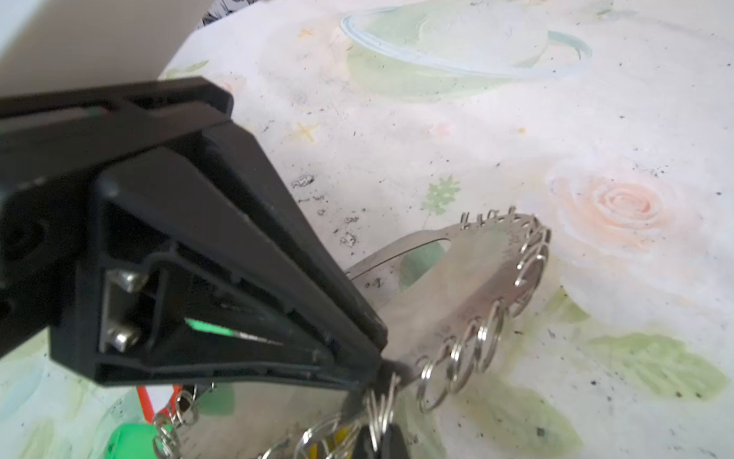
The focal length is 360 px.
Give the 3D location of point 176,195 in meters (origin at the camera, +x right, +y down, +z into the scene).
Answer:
(-0.044, -0.007, 0.086)

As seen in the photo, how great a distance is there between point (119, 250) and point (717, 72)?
389mm

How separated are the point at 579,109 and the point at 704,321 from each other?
165mm

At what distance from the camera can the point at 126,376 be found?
104 mm

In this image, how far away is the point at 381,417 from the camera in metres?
0.087

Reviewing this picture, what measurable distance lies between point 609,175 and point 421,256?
135 millimetres

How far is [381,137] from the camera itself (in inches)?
11.65

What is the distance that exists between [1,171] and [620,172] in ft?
0.926

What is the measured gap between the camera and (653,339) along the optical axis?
0.545 feet

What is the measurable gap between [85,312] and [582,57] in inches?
14.70

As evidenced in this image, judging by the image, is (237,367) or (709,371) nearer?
(237,367)

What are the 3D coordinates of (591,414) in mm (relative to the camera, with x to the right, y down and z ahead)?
(100, 77, 153)

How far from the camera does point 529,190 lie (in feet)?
0.766

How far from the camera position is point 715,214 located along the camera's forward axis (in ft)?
0.649

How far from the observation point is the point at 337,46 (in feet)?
1.333

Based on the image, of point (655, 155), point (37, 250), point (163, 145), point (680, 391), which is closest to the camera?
point (37, 250)

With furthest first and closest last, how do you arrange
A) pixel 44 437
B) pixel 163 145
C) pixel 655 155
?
pixel 655 155 → pixel 44 437 → pixel 163 145

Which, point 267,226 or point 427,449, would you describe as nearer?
point 267,226

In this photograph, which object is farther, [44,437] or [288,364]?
[44,437]

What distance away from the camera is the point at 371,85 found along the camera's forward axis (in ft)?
1.133

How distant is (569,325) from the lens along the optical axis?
178mm

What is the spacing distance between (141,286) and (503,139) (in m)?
0.249

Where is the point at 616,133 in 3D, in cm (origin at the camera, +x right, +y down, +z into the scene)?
(17.7, -6.3, 24.9)
